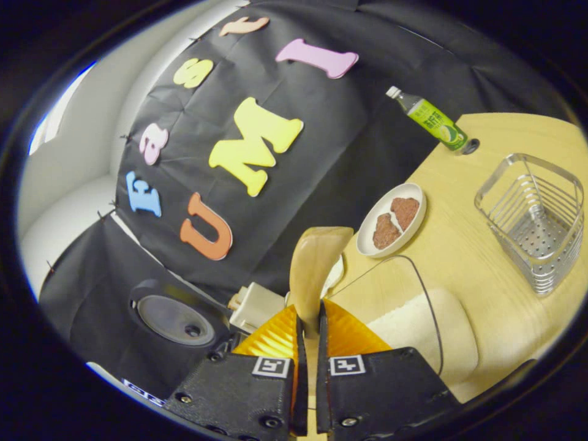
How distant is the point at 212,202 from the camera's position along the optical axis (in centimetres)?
79.7

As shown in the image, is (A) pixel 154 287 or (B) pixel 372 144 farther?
(B) pixel 372 144

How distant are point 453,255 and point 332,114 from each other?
56.1 cm

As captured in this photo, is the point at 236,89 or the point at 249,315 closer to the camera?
the point at 249,315

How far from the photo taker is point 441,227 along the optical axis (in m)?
0.272

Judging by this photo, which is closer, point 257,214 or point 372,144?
point 372,144

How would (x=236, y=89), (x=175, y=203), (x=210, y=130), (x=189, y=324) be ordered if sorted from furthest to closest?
(x=175, y=203), (x=210, y=130), (x=236, y=89), (x=189, y=324)

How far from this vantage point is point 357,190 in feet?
2.029

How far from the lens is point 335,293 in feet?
1.469

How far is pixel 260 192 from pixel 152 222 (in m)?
0.746

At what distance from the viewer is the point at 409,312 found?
210 mm

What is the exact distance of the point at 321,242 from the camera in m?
0.093

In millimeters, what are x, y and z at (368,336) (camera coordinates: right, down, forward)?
(36, 65, 76)

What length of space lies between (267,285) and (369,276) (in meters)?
0.604

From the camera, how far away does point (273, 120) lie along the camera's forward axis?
0.611 m

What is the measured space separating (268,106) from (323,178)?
35.9cm

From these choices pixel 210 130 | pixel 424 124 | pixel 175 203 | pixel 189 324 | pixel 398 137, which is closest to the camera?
pixel 424 124

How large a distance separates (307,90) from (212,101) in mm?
408

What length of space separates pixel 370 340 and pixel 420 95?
74.0 cm

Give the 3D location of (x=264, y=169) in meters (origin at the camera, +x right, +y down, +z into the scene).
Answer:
(-0.109, -0.207, 0.689)

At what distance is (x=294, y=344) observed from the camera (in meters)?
0.074

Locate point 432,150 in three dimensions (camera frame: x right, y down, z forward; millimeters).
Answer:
(411, -242, 450)

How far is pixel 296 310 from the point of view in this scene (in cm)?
10.8
